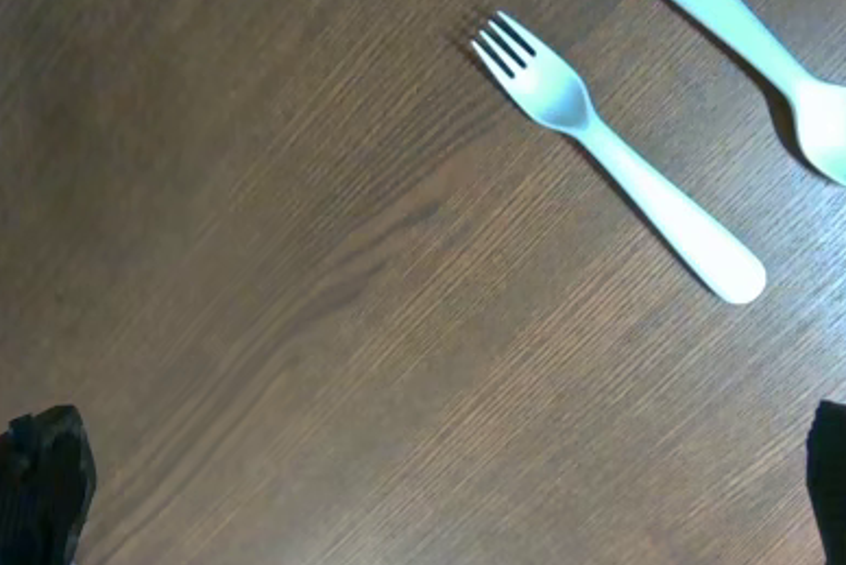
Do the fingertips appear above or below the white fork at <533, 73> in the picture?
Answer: The fingertips appear below the white fork at <533, 73> in the picture.
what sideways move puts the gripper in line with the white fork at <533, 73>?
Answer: The lateral move that lines the hand up with the white fork at <533, 73> is 0.040 m to the right.
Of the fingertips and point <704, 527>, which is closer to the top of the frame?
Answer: The fingertips are nearer the top of the frame than point <704, 527>.
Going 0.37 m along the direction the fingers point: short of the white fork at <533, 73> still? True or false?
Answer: False.
